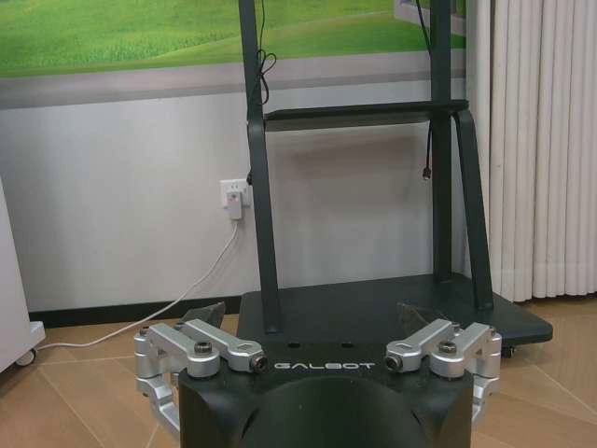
Looking through the camera, the black TV stand at (373, 299) is about 101.9 cm away.
The straight-line distance between the black TV stand at (373, 299) and the point at (102, 247) is 85.0 cm.
The point at (475, 153) appears at a camera distance of 90.0 cm.
